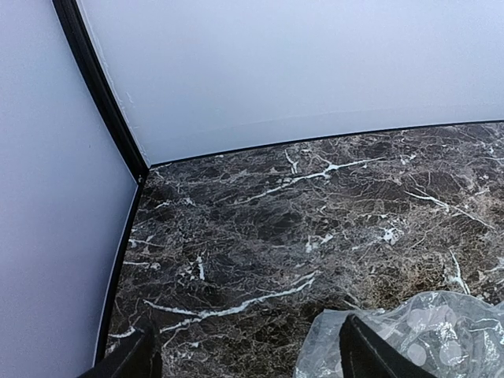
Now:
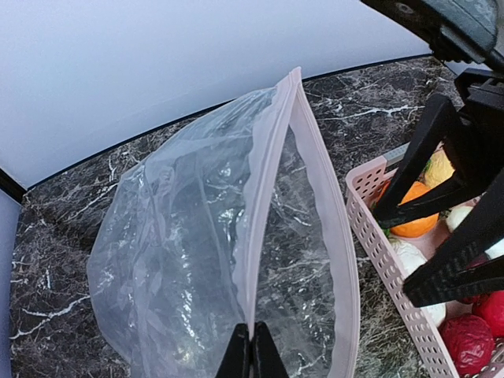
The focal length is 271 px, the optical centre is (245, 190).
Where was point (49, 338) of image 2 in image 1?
[196, 344]
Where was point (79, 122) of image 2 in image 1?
[258, 105]
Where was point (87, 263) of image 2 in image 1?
[274, 255]
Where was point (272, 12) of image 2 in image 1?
[451, 57]
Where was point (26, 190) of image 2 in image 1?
[149, 166]
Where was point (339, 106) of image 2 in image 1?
[491, 149]
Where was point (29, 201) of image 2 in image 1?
[162, 177]
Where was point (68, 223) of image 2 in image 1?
[235, 207]
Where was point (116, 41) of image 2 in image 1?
[332, 35]
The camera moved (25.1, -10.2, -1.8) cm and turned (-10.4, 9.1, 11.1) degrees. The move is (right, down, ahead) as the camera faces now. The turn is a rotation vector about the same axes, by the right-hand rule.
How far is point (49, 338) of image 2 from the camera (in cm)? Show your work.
Same point in image 1: (196, 344)
Lens distortion: too large to triangulate
Depth by eye: about 31.6 cm
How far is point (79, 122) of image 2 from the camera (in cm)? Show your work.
Same point in image 1: (258, 105)
Lens distortion: too large to triangulate
Depth by eye: about 47.2 cm
